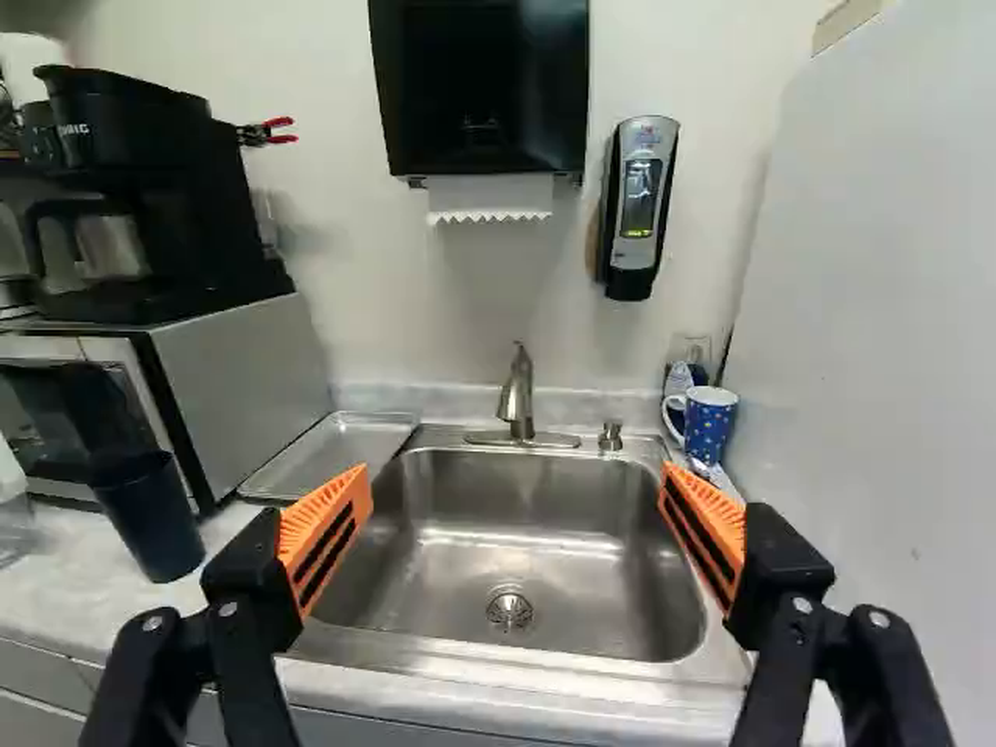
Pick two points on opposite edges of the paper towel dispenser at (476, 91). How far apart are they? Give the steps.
Actual size ≈ 28.9 cm
Edges: (378, 91), (589, 91)
Apparent size = 589 − 378 = 211 px
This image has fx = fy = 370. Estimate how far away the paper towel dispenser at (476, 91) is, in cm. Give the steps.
Depth = focal length × actual size / apparent size = 370 × 28.9 / 211 = 50.7 cm
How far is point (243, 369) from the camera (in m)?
0.651
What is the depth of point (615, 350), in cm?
84.8
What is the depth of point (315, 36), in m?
0.666
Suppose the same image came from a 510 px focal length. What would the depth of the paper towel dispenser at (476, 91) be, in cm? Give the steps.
Depth = focal length × actual size / apparent size = 510 × 28.9 / 211 = 69.9 cm
